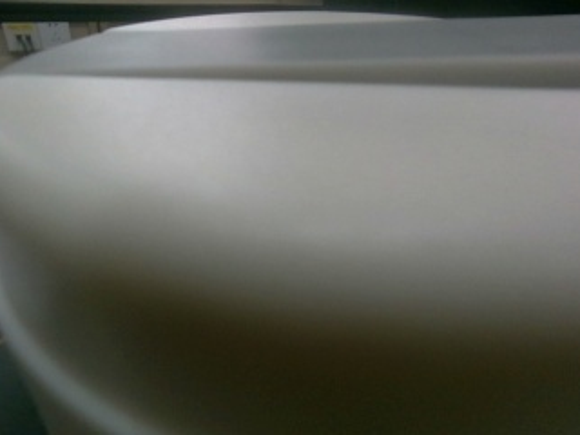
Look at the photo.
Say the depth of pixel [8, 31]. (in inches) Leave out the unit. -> 41.3
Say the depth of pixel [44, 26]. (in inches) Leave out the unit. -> 43.2
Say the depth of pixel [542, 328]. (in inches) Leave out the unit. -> 2.0
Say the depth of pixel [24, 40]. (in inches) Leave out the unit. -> 42.7
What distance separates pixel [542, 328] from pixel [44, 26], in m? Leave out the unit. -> 1.409
